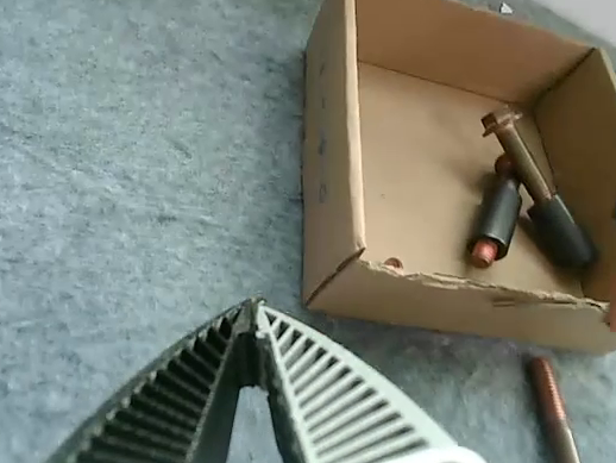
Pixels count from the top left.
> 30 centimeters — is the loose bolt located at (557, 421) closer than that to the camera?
yes
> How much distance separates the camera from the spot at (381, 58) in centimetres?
I'd estimate 29.2 centimeters.
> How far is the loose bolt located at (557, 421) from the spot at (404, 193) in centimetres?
Just about 11.5 centimeters.
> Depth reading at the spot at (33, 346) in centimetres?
The spot at (33, 346) sits about 17.1 centimeters away.
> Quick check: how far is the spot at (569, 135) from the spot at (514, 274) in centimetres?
Around 9.3 centimeters.
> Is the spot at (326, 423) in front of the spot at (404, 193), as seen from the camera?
yes
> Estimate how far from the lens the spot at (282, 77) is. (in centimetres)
The camera is 27.3 centimeters from the spot at (282, 77).
